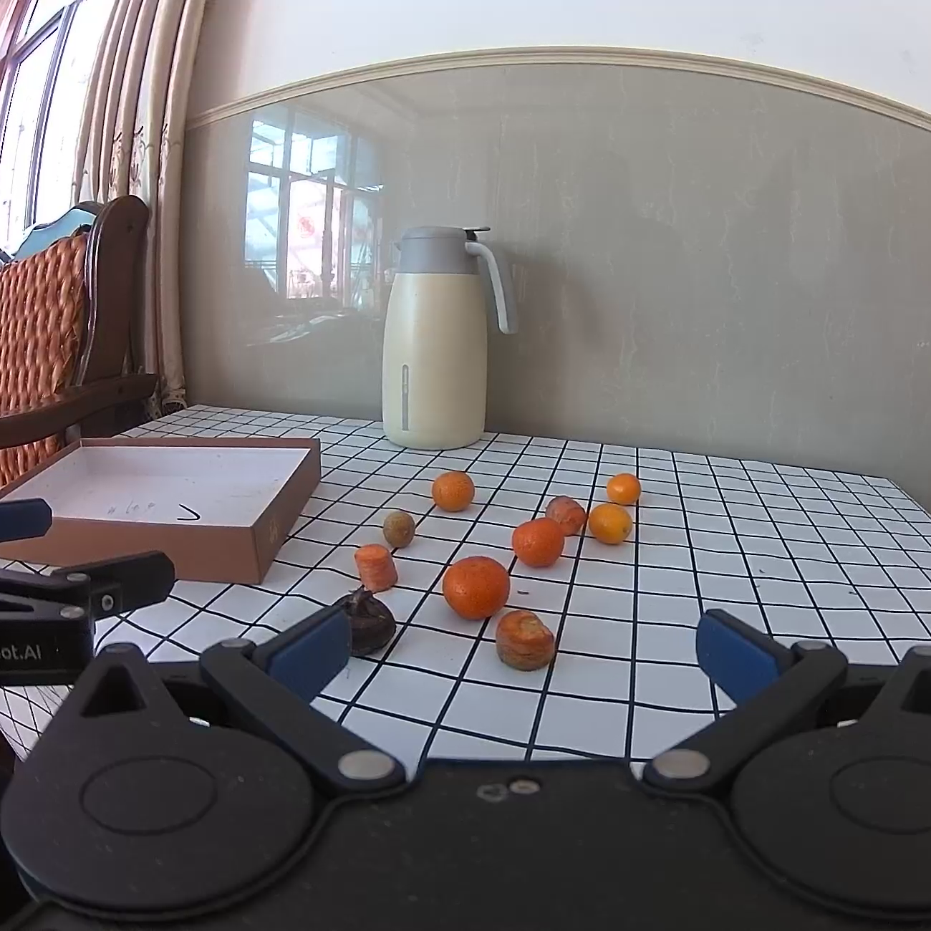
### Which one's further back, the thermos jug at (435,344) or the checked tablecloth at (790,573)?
Of the pair the thermos jug at (435,344) and the checked tablecloth at (790,573), the one farther out is the thermos jug.

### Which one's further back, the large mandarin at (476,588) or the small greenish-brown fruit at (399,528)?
Of the pair the large mandarin at (476,588) and the small greenish-brown fruit at (399,528), the one farther out is the small greenish-brown fruit.

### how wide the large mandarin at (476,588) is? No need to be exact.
For the large mandarin at (476,588), the width is 0.04 meters.

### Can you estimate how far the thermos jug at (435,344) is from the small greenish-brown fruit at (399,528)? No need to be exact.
The distance from the small greenish-brown fruit at (399,528) to the thermos jug at (435,344) is 0.28 meters.

